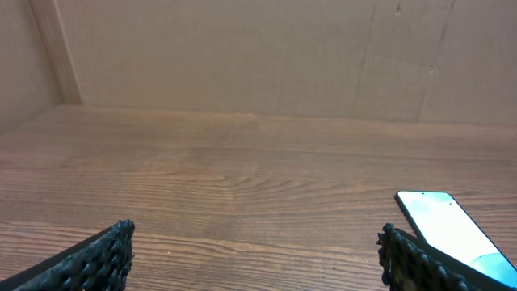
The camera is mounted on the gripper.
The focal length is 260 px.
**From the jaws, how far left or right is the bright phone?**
Close to 223 mm to the right.

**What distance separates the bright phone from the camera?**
It's about 316 mm away.

